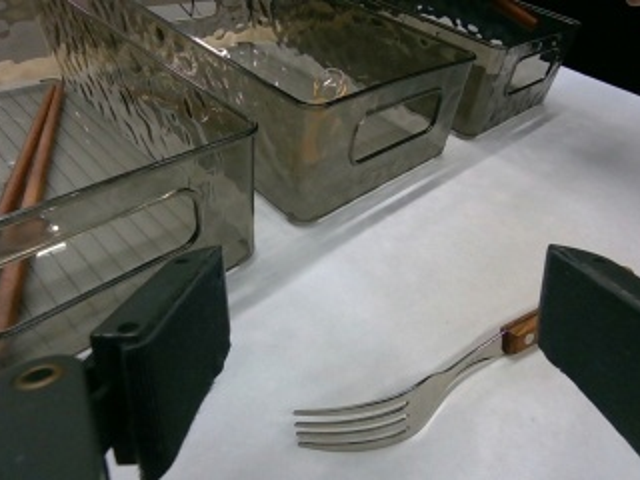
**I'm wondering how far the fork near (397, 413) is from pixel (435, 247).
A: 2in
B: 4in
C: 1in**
B

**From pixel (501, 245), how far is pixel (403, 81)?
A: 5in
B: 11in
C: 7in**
A

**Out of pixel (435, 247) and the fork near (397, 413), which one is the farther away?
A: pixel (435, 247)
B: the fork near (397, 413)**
A

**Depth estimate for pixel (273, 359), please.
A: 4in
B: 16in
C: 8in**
C

